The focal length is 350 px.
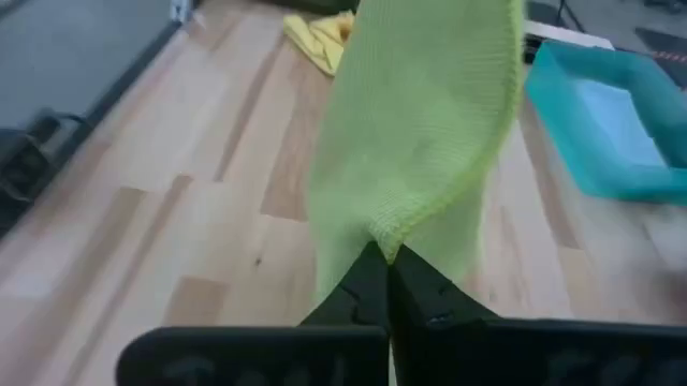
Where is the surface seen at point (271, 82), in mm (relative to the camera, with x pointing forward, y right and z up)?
(453, -97, 147)

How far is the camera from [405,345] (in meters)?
0.076

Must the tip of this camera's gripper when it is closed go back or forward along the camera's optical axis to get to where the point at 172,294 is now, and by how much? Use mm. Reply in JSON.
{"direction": "forward", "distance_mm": 164}

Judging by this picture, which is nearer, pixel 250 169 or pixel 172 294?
pixel 172 294

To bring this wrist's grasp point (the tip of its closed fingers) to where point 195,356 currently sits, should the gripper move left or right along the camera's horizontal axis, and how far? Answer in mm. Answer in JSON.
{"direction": "left", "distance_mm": 26}

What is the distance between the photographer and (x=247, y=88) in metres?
0.438

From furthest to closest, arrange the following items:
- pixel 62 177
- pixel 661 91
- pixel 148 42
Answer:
pixel 661 91
pixel 148 42
pixel 62 177

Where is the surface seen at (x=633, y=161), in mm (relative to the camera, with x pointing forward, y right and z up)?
(462, 387, 45)

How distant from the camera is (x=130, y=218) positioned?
0.305 meters

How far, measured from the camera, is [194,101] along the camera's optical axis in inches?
16.01

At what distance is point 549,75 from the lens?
0.502m

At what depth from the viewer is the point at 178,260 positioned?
0.291 m

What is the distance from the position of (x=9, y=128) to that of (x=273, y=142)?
0.220 metres

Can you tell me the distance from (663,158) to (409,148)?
0.564 metres

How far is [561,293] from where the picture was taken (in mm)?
335

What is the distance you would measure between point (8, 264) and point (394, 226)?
32.2 cm

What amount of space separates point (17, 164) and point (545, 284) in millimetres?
474

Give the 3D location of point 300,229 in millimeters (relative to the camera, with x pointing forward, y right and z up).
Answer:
(328, -43, -33)

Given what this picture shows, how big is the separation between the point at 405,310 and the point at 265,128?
14.04 inches

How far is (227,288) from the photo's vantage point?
0.283 metres

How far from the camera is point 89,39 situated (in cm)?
44.0

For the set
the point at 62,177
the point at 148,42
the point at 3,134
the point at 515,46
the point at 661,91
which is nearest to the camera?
the point at 515,46

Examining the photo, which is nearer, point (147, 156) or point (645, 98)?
point (147, 156)

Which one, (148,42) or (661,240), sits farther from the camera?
(148,42)

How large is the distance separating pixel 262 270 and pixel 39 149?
213 millimetres

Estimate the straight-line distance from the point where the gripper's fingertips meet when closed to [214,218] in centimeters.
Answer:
24.9

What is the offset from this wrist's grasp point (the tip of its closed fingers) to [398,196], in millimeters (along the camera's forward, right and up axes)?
(3, 7, 18)
